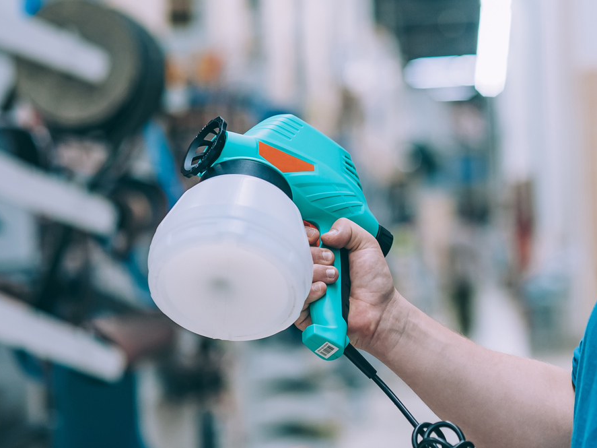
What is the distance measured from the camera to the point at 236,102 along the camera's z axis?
223 cm

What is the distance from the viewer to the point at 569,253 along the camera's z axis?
3304 mm

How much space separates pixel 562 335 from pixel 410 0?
691cm

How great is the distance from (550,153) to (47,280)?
132 inches

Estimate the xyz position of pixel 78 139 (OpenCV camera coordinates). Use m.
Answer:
(-0.77, -0.30, 1.71)

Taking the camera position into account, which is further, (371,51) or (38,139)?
(371,51)

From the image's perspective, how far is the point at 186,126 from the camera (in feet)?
6.95

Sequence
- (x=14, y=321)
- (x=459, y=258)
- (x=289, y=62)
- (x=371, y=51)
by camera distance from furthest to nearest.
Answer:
1. (x=371, y=51)
2. (x=459, y=258)
3. (x=289, y=62)
4. (x=14, y=321)

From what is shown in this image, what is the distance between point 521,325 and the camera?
482 centimetres

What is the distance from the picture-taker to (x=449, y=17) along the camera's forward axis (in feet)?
31.3

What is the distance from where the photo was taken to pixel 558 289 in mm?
3464

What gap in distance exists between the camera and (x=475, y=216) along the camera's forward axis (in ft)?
15.3

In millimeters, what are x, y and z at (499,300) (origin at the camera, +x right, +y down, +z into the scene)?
(2803, 1063, 6834)

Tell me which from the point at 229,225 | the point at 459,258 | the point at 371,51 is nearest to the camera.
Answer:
the point at 229,225

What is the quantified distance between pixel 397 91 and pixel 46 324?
6425mm

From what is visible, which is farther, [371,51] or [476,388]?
[371,51]

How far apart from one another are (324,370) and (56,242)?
6.54 feet

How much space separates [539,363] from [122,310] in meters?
1.58

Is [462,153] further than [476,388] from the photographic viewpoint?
Yes

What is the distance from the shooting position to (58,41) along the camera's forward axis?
4.43 ft

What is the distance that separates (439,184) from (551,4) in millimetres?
2728

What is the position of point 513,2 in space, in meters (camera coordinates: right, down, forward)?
(2.03, -2.09, 4.62)

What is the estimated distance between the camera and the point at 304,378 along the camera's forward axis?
2.86 m
